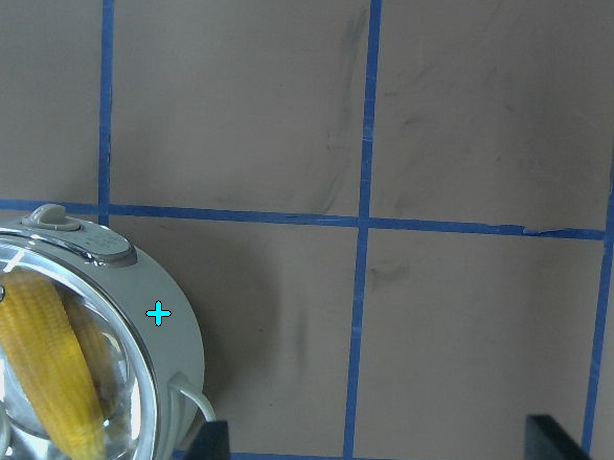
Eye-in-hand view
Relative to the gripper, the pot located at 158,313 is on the left.
